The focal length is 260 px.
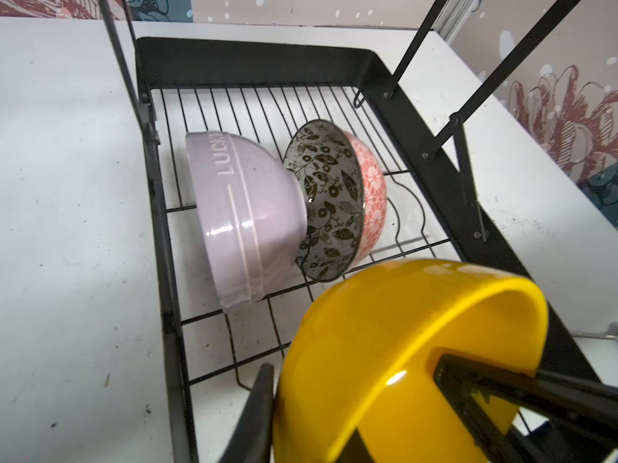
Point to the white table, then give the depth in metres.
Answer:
(24,261), 0.190 metres

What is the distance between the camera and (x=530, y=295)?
8.8cm

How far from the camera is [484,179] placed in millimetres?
398

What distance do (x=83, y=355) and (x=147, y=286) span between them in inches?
2.26

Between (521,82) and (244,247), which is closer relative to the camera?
(244,247)

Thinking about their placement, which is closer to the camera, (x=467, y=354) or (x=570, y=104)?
(x=467, y=354)

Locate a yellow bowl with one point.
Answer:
(386, 340)

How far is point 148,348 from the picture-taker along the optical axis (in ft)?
0.624

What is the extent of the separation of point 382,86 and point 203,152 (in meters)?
0.285

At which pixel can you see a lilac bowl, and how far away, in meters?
[248, 208], 0.133 meters

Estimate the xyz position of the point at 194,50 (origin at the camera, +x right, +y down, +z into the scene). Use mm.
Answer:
(-122, -179, 265)

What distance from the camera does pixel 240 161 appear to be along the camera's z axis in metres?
0.140

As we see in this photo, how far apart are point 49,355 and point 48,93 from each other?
256 mm

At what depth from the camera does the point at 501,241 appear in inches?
9.75

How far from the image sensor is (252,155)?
0.484 ft

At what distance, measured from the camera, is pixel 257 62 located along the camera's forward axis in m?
0.304

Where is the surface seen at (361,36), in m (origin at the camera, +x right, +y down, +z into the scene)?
(0.100, -0.351, 0.501)

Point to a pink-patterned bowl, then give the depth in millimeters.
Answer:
(333, 201), 251 millimeters

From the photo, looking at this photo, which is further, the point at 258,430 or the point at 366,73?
the point at 366,73

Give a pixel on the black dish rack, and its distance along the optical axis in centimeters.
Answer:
(257, 60), 30.2 centimeters

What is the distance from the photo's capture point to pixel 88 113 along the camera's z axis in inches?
10.28

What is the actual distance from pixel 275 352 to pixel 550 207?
454 millimetres
